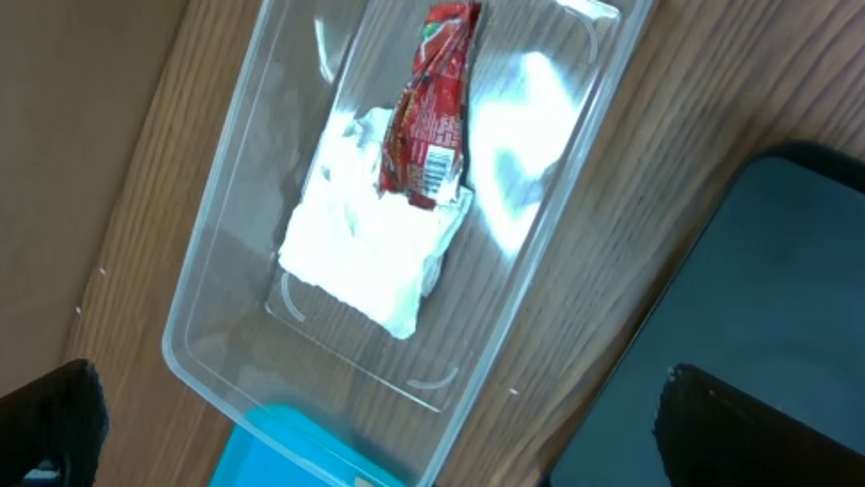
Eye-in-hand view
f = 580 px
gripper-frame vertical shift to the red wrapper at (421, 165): down by 2.6 inches
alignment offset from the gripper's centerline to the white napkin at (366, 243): left by 0.4 inches, then down by 5.0 inches
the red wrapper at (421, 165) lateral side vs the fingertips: right
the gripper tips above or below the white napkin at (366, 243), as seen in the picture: below
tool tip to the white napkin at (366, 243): 11.6 inches
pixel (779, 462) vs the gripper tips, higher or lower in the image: lower
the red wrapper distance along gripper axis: 10.1 inches
